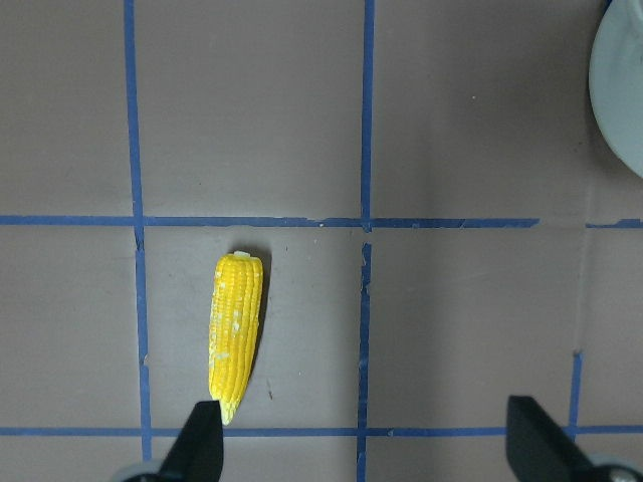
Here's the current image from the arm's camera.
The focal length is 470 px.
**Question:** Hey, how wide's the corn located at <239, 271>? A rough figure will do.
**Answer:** 5 centimetres

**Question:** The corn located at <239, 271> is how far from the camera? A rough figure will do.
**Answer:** 45 centimetres

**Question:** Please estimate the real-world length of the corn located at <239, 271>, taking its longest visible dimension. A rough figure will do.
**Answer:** 18 centimetres

